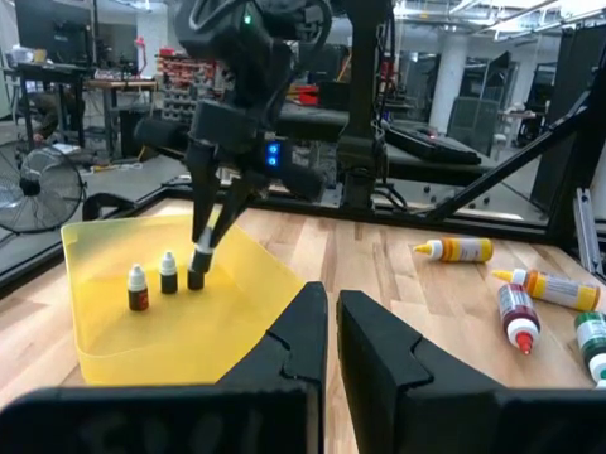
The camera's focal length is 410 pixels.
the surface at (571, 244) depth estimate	75 centimetres
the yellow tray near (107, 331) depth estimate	41 centimetres
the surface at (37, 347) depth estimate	39 centimetres
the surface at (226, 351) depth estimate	32 centimetres
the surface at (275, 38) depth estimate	37 centimetres
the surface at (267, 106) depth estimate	37 centimetres
